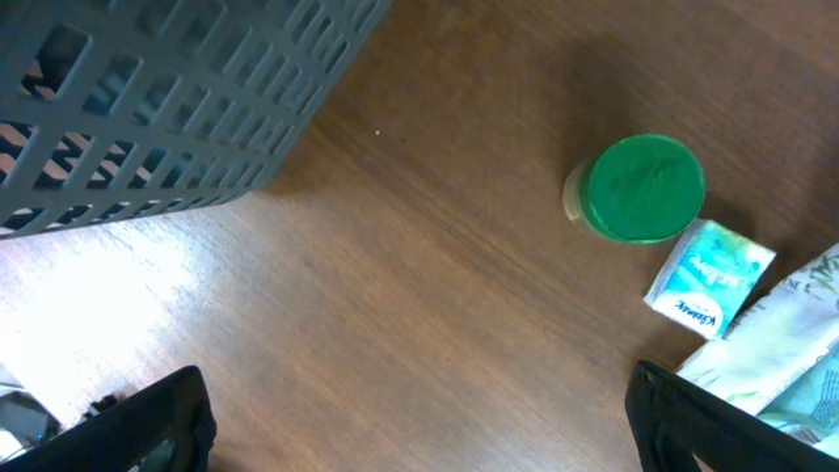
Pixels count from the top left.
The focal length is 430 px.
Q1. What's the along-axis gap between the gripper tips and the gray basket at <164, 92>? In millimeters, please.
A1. 120 millimeters.

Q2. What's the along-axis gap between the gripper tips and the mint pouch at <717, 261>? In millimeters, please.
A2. 188 millimeters.

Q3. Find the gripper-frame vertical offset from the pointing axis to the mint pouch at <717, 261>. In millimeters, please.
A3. Down 74 millimeters.

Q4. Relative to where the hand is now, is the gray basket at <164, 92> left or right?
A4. Left.

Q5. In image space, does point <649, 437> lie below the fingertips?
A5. Yes.

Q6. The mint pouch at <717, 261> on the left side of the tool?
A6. No.

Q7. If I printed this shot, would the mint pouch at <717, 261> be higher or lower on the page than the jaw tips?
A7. Higher.

